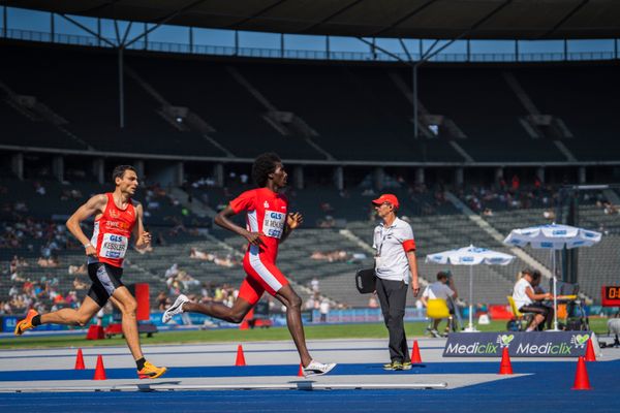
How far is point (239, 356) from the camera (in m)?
15.906
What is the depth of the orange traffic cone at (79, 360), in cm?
1589.1
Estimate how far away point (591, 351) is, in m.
15.391
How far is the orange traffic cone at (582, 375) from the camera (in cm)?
1032.0
